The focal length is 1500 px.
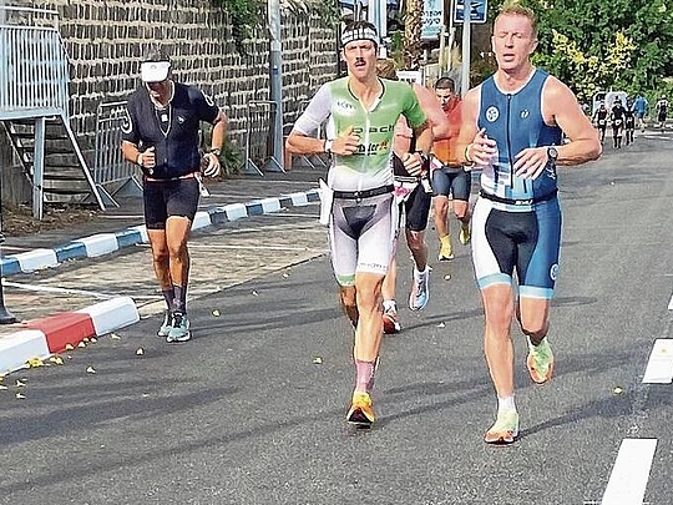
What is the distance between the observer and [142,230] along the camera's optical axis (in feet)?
52.6

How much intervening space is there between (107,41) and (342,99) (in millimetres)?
13529

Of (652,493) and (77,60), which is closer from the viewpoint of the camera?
(652,493)

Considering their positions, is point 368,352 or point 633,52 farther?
point 633,52

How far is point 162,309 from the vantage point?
1115 centimetres

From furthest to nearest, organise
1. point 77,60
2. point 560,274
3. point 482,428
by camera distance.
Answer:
1. point 77,60
2. point 560,274
3. point 482,428

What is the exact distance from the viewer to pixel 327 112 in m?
7.47

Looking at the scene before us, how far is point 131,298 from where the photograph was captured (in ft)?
37.1

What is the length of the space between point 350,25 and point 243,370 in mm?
2265

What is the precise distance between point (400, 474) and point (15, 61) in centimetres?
1082

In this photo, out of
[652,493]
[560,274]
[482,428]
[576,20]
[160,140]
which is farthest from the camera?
[576,20]

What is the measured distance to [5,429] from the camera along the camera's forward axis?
720 centimetres

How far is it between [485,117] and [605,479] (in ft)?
5.57

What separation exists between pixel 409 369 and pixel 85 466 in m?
2.65

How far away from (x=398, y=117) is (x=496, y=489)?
2.22m

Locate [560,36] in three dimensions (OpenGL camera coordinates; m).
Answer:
(9.87, 9.51, -66.10)

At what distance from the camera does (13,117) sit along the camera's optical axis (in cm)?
1585

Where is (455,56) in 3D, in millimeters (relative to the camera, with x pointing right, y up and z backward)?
(4167, 6850, -52474)

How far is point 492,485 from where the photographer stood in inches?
237

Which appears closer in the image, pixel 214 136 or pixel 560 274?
pixel 214 136

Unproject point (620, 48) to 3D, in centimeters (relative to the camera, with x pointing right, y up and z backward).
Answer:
(1258, 907, -6645)

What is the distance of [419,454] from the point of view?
21.5 ft

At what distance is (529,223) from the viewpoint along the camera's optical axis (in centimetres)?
670
